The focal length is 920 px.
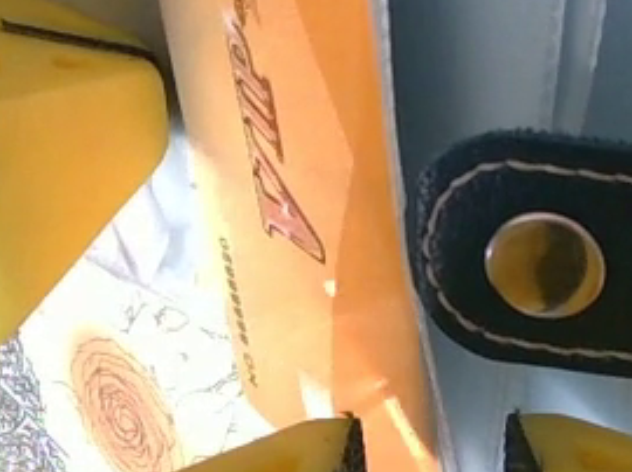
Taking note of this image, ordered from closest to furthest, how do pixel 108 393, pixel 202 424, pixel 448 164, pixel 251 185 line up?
pixel 448 164, pixel 251 185, pixel 202 424, pixel 108 393

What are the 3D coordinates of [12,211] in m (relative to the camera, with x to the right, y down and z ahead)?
(-0.035, -0.003, 0.112)

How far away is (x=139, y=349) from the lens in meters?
0.186

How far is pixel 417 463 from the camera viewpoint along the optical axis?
0.107 meters

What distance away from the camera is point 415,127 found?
0.334ft

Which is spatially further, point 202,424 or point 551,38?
point 202,424

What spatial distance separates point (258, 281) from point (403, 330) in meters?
0.032

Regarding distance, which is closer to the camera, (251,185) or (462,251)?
(462,251)

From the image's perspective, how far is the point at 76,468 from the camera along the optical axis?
22.7cm

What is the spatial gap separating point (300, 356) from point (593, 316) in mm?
56

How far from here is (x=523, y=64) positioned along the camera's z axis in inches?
3.48

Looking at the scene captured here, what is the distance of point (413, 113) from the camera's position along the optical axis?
102 mm

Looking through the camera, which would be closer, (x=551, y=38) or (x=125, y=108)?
(x=551, y=38)

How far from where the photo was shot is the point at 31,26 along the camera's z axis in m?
0.125

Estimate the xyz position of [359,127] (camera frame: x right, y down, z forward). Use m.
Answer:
(0.004, -0.011, 0.092)

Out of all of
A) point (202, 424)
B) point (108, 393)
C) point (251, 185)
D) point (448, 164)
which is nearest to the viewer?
point (448, 164)

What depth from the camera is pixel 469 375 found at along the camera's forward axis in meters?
0.104

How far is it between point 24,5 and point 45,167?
31 mm

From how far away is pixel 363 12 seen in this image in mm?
85

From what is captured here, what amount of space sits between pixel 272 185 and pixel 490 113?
3.0 centimetres

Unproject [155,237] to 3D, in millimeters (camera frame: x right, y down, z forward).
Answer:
(-27, 0, 161)

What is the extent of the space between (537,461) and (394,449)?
0.031 metres
